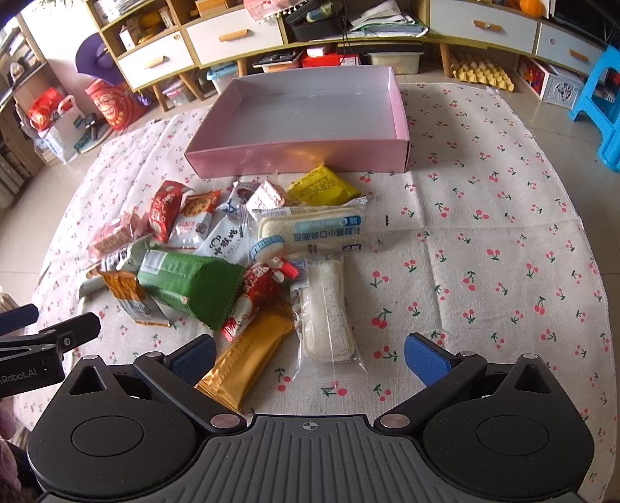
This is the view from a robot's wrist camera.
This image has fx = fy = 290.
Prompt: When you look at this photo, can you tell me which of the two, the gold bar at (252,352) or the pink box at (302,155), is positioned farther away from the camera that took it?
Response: the pink box

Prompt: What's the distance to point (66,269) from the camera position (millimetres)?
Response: 321 mm

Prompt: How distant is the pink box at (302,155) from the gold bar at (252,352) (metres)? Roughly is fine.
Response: 0.20 m

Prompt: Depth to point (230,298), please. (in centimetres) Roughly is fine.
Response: 22 cm

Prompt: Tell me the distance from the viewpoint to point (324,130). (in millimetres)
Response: 342 mm

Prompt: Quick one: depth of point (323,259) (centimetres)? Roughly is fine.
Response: 24 cm

